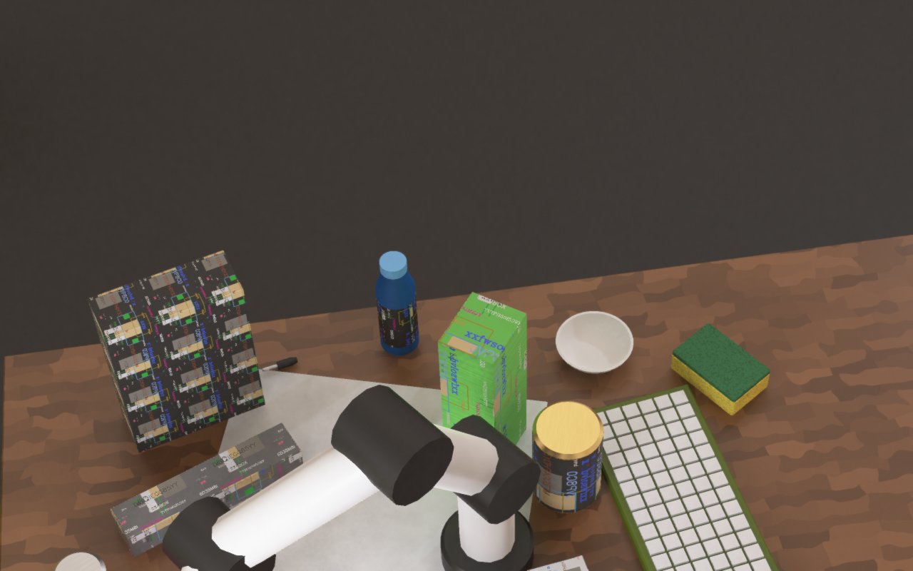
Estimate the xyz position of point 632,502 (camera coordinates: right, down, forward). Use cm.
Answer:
(18.7, 23.1, 185.5)

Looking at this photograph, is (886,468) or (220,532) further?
(886,468)

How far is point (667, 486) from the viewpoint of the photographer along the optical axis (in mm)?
1866

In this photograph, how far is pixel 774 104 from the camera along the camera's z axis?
323.4 centimetres

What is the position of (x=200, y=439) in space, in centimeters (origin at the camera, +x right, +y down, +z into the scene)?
(-28.5, 17.2, 194.4)

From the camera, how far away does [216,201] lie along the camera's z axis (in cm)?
311.8

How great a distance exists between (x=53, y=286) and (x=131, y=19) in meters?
0.687

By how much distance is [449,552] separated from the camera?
1801mm

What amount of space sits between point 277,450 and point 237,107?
58.80 inches

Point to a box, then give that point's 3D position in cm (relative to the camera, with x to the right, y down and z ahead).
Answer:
[485,366], at (2.9, 8.1, 175.2)

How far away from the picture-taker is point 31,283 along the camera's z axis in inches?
118.36

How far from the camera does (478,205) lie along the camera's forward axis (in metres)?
3.092

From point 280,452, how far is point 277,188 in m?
1.308

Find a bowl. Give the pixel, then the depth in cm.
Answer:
[594, 342], 201.1 cm

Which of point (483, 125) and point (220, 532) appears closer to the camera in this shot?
point (220, 532)

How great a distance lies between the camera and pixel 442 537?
181.4cm

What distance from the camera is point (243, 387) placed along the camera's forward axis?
1931 mm

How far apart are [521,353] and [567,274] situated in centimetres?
117.5

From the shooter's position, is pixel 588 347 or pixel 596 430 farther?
pixel 588 347
